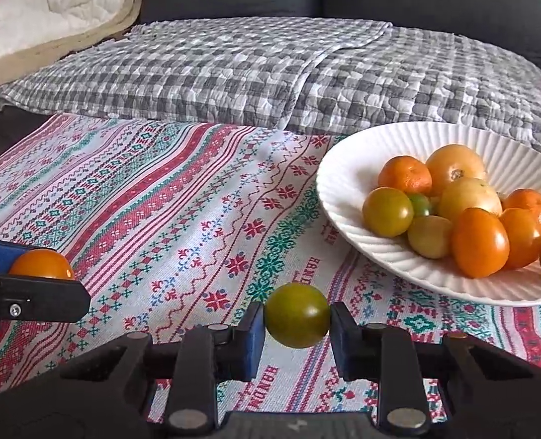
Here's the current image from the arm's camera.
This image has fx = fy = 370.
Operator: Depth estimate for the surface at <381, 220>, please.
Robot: Roughly 8 in.
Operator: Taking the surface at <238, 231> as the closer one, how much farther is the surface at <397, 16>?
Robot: Roughly 17 in.
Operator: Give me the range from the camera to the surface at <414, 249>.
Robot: Roughly 8 in.
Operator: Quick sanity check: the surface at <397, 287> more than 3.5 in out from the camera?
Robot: Yes.
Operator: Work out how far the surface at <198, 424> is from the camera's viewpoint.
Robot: Roughly 2 in.
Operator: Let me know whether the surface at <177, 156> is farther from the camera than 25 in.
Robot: No.
